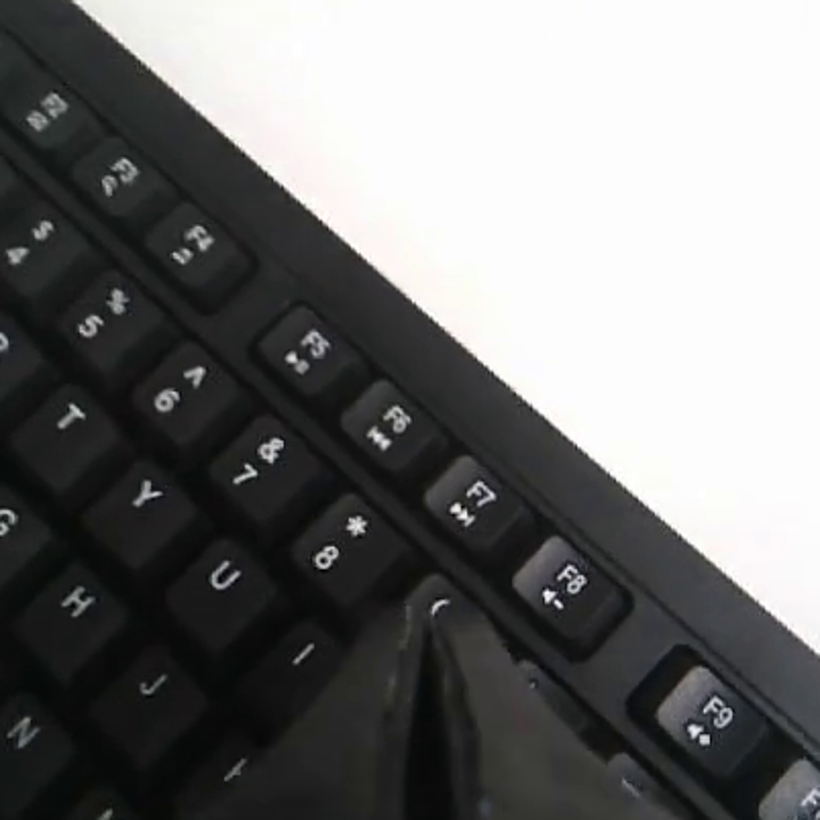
<question>Is the keyboard at (111, 439) on the gripper's right or left side?</question>
<answer>left</answer>
<question>Would the gripper still be short of the keyboard at (111, 439) after advancing 4.5 cm in the direction it points? Answer yes or no.</question>
<answer>yes</answer>
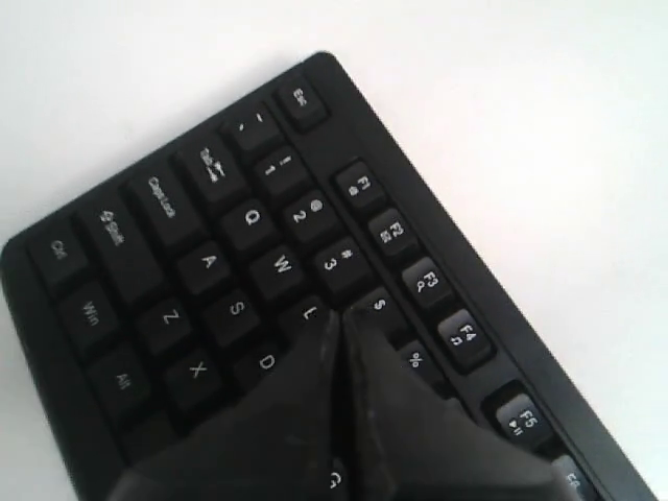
<question>Is the keyboard at (161, 294) on the gripper's right or left side?</question>
<answer>left</answer>
<question>Would the gripper still be short of the keyboard at (161, 294) after advancing 7.2 cm in the direction it points? Answer yes or no.</question>
<answer>no</answer>
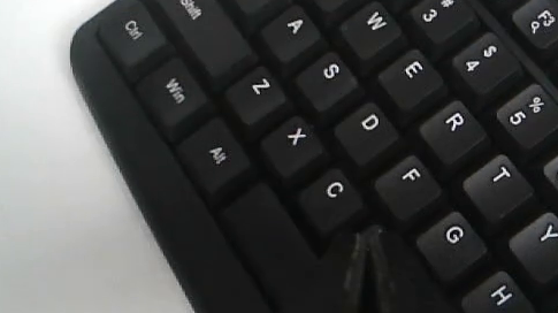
<question>Would the gripper still be short of the keyboard at (353, 61) after advancing 10 cm in the direction it points? Answer yes or no.</question>
<answer>no</answer>
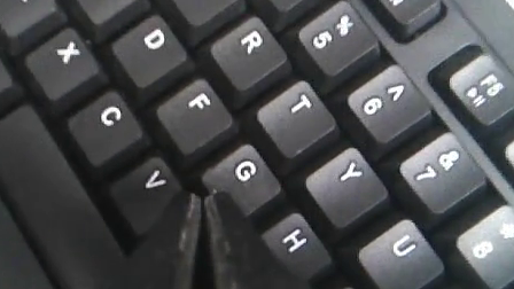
<question>Would the gripper still be short of the keyboard at (86, 37) after advancing 8.5 cm in the direction it points? Answer yes or no.</question>
<answer>no</answer>
